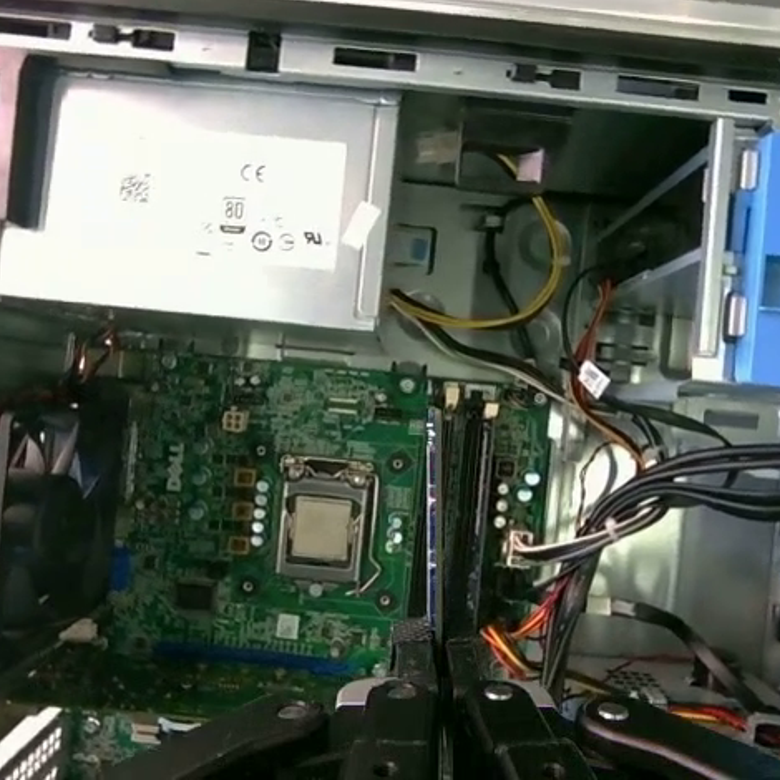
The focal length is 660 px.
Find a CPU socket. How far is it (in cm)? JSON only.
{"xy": [327, 493], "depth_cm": 35.5}
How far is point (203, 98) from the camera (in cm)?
22.0
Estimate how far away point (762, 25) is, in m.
0.20
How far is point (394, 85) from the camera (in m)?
0.21
